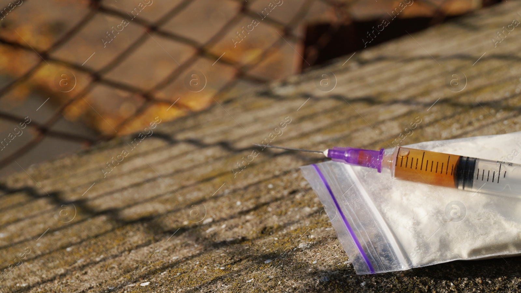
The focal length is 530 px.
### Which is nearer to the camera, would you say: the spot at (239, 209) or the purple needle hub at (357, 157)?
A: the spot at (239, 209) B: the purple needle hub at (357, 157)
B

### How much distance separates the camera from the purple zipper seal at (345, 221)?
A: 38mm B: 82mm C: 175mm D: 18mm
C

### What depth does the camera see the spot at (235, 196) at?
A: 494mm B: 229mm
B

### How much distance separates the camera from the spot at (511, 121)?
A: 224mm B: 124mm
A

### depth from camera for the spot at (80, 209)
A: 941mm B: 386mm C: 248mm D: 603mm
C

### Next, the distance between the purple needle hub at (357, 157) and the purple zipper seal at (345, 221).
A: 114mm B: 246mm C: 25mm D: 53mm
C

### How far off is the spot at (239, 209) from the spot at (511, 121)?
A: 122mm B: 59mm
A

